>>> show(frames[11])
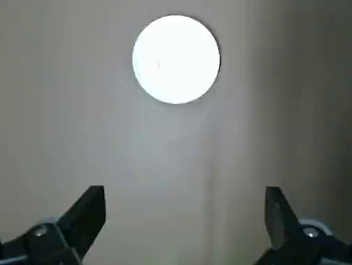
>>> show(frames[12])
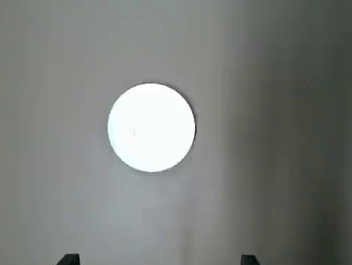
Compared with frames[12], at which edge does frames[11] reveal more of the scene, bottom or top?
bottom
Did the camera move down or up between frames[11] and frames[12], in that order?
up
